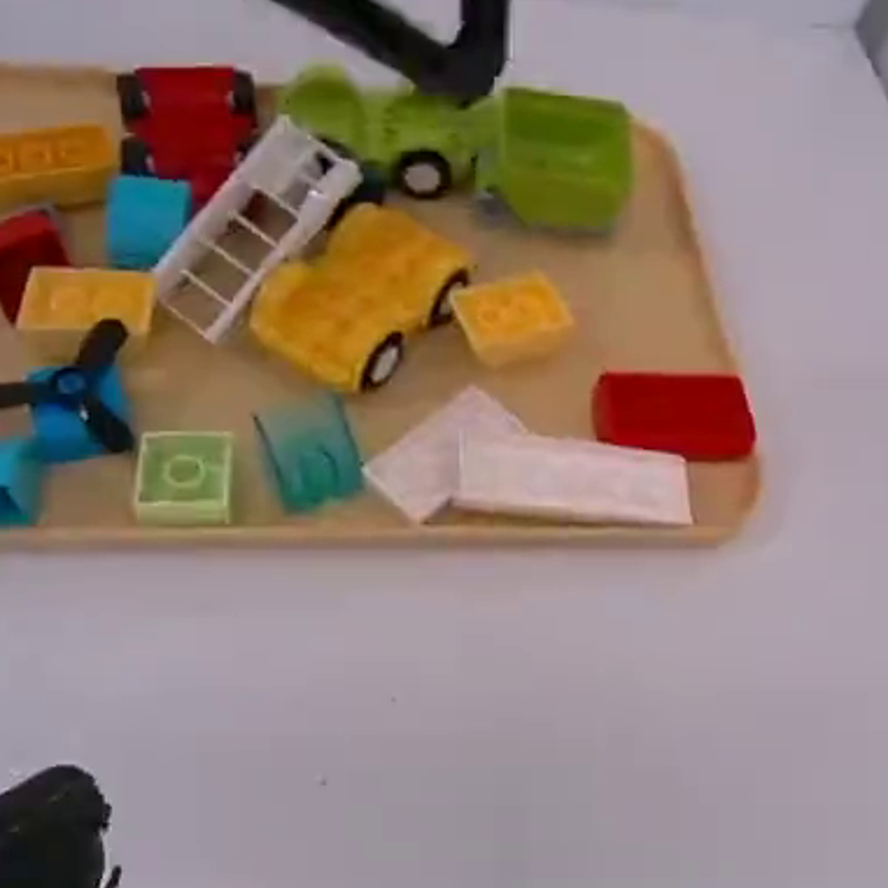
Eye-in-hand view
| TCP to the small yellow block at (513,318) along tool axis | 32 cm. |
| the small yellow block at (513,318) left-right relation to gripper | Left. |
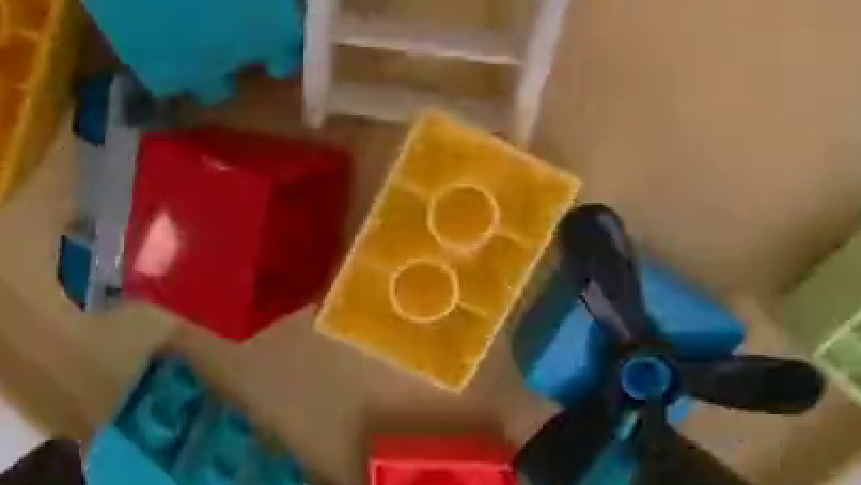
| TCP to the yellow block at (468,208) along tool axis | 6 cm. |
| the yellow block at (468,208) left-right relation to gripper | Right. |
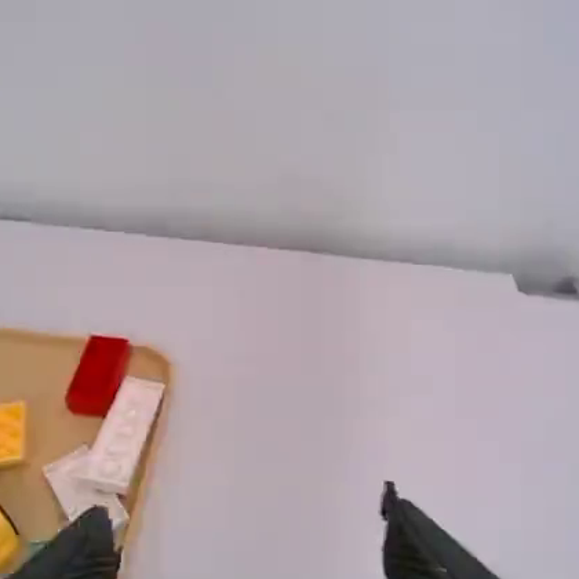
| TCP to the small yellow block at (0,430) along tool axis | 24 cm. |
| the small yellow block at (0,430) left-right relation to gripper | Left. |
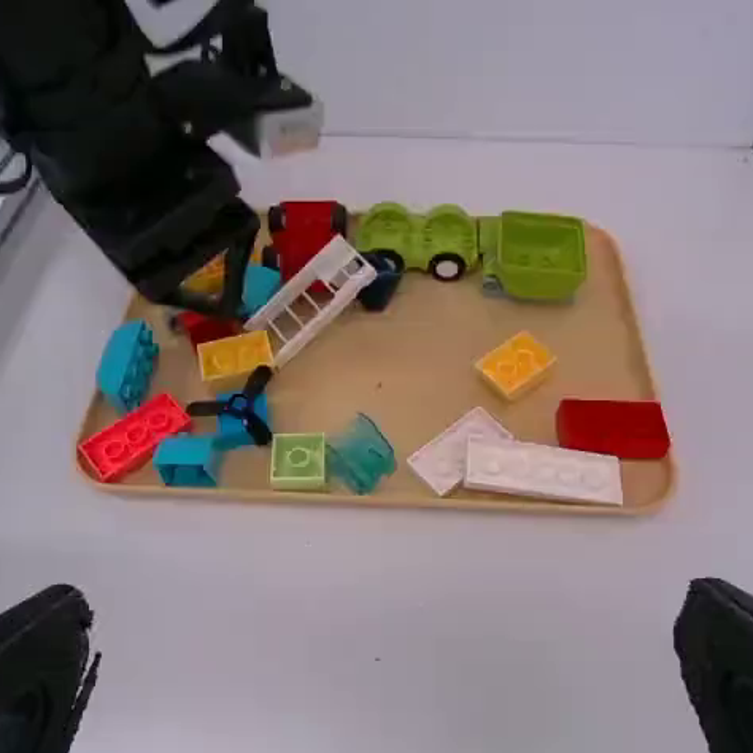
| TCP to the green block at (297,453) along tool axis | 26 cm. |
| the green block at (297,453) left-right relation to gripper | Left. |
